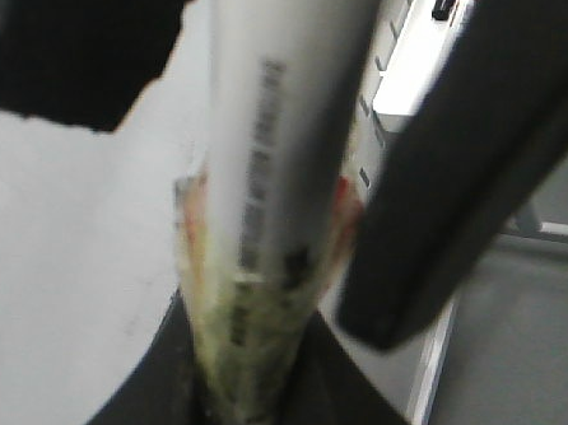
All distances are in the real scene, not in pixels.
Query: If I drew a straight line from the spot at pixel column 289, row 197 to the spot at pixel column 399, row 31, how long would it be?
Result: Just about 508 millimetres.
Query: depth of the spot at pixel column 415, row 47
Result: Maybe 540 millimetres.
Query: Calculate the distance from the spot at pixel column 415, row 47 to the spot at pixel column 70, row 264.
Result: 382 millimetres or so.
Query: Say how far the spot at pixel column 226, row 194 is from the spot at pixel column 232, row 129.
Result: Around 9 millimetres.
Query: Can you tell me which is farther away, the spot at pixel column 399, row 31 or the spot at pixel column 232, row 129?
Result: The spot at pixel column 399, row 31 is further away.
